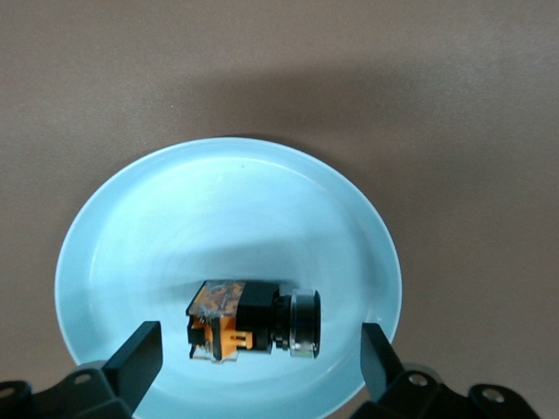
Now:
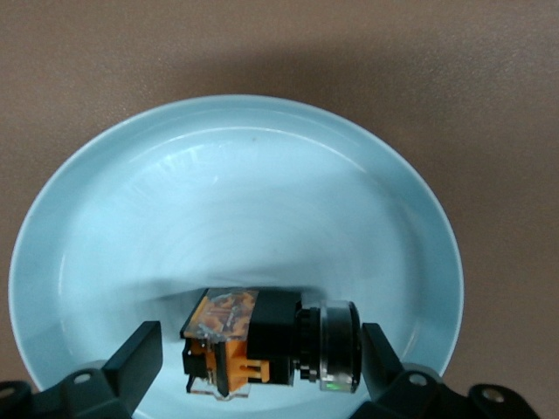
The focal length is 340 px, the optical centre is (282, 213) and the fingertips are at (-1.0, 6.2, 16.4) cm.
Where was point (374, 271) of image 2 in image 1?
[335, 268]
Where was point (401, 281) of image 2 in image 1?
[356, 275]
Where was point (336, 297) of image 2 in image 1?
[306, 287]
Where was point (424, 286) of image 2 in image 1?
[374, 279]
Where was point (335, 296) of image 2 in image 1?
[306, 286]
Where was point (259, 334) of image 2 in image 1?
[245, 313]
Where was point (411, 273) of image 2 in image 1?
[364, 269]
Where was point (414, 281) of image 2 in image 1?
[366, 275]
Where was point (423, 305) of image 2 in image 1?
[373, 295]
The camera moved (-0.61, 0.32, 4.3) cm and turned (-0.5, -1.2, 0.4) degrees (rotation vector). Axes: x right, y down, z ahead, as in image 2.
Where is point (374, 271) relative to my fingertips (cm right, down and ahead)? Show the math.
Match in image 1: (335, 268)
Lens distortion: small
Without the rotation = (335, 268) rotated by (0.5, 1.2, -0.4) degrees = (343, 265)
Parallax in x = 343 − 374 = -31 px
Pixels from centre = 343 − 282 = 61 px
Depth = (focal length × move right − pixels from centre × move ahead) ÷ parallax = (340 × (-0.61) − 61 × 4.3) ÷ (-31) = (-207.4 − 262.3) ÷ (-31) = -469.7 ÷ (-31) = 15.2 cm
Right of the camera = (x − centre x) × depth ÷ focal length = (374 − 282) × 15.2 ÷ 340 = 4.1 cm
Down from the camera = (y − centre y) × depth ÷ focal length = (271 − 213) × 15.2 ÷ 340 = 2.6 cm
From the fingertips = (right, down, depth) − fingertips = (4.1, 2.6, 15.2) − (-1.0, 6.2, 16.4) = (5.1, -3.6, -1.2) cm
Would closing now pinch that exact spot? no
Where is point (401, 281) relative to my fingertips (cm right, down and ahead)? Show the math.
Match in image 1: (356, 275)
Lens distortion: small
Without the rotation = (356, 275) rotated by (0.5, 1.2, -0.4) degrees = (364, 272)
Parallax in x = 364 − 401 = -37 px
Pixels from centre = 364 − 282 = 82 px
Depth = (focal length × move right − pixels from centre × move ahead) ÷ parallax = (340 × (-0.61) − 82 × 4.3) ÷ (-37) = (-207.4 − 352.6) ÷ (-37) = -560 ÷ (-37) = 15.1 cm
Right of the camera = (x − centre x) × depth ÷ focal length = (401 − 282) × 15.1 ÷ 340 = 5.3 cm
Down from the camera = (y − centre y) × depth ÷ focal length = (281 − 213) × 15.1 ÷ 340 = 3.0 cm
From the fingertips = (right, down, depth) − fingertips = (5.3, 3.0, 15.1) − (-1.0, 6.2, 16.4) = (6.3, -3.2, -1.3) cm
Would closing now pinch that exact spot? no
